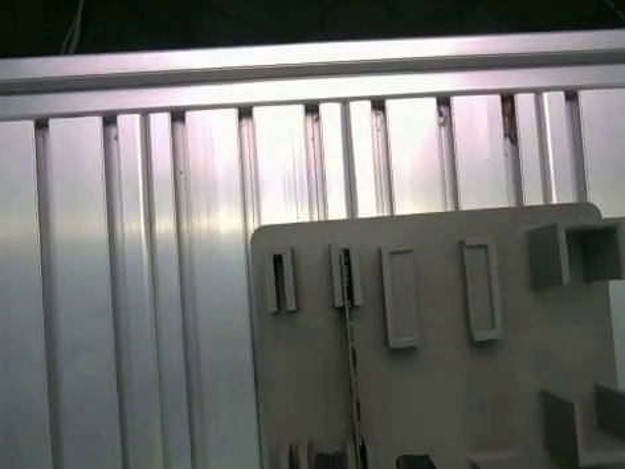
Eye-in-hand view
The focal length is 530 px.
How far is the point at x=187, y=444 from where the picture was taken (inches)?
11.7 inches
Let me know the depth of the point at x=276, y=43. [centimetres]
115.9 centimetres
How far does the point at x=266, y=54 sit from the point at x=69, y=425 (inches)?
9.6 inches
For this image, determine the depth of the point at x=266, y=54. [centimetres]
32.1 centimetres
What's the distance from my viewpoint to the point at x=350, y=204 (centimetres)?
31.2 centimetres
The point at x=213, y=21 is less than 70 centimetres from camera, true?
No
